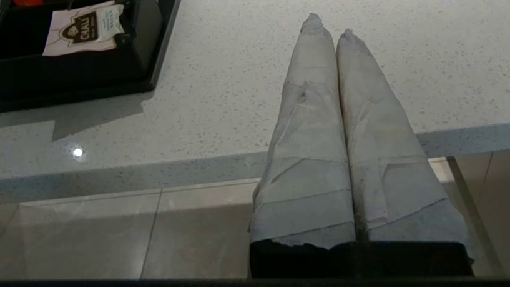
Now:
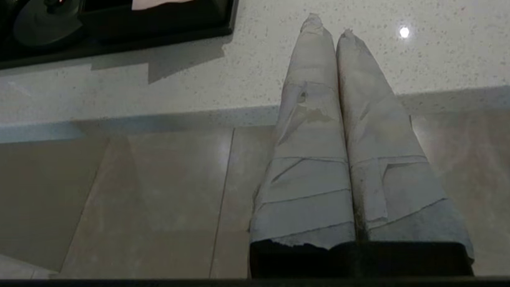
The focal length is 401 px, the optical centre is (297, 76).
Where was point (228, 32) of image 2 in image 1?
[149, 89]
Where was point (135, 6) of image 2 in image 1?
[46, 53]
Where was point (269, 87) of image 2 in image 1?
[189, 141]
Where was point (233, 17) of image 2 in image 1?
[155, 74]
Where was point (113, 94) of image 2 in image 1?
[7, 153]
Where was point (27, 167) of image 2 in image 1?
out of view
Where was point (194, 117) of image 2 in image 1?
[101, 176]
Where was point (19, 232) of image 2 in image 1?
out of view
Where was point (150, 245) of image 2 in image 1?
out of view
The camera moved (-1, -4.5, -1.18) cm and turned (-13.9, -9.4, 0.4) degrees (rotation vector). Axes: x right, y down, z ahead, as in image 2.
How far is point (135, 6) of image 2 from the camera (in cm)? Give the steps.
Match in image 1: (46, 53)
Lens distortion: small
Without the rotation = (46, 53) rotated by (13.9, 9.4, -0.4) degrees = (121, -40)
Shift in y = -40 - 6 = -46 px
Pixels from centre = -40 - 76 = -116 px
Depth = (focal length * move down - pixels from centre * move ahead) / shift = (401 * (-4.5) - (-116) * (-1.18)) / (-46) = (-1804.5 - 136.88) / (-46) = -1941.38 / (-46) = 42.2 cm
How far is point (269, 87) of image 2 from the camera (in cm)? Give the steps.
Match in image 1: (189, 141)
Lens distortion: small
Without the rotation = (189, 141) rotated by (13.9, 9.4, -0.4) degrees = (258, 43)
Shift in y = 43 - 87 = -44 px
Pixels from centre = 43 - 76 = -33 px
Depth = (focal length * move down - pixels from centre * move ahead) / shift = (401 * (-4.5) - (-33) * (-1.18)) / (-44) = (-1804.5 - 38.94) / (-44) = -1843.44 / (-44) = 41.9 cm
